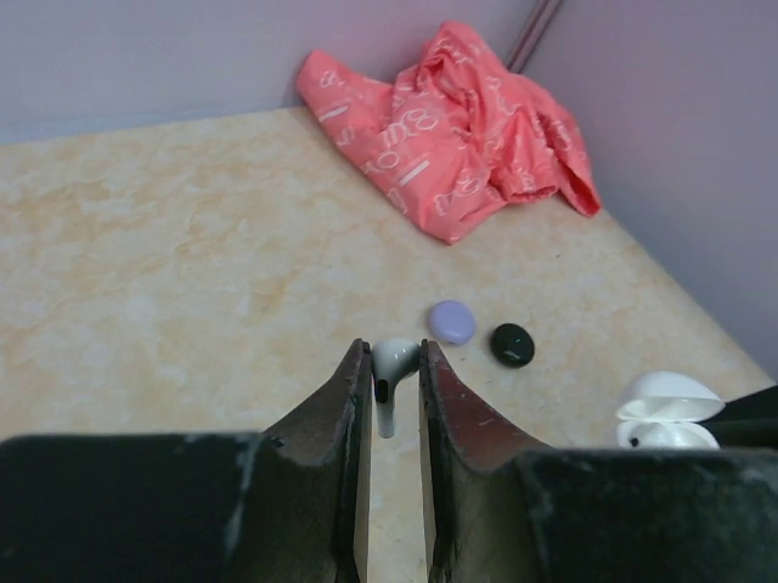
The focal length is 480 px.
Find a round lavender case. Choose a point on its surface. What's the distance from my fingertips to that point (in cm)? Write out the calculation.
Where the fingertips would meet: at (398, 353), depth ≈ 14.9 cm
Round lavender case: at (452, 321), depth ≈ 47.8 cm
Ahead = object depth - fingertip depth = 47.8 - 14.9 = 32.9 cm
Right of the fingertips ≈ 5.7 cm
Down from the fingertips ≈ 1.0 cm
Straight-line distance = √(ahead² + right² + down²) = √(32.9² + 5.7² + 1.0²) = 33.4 cm
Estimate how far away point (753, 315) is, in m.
0.666
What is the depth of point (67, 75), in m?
0.449
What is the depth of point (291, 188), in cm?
53.4
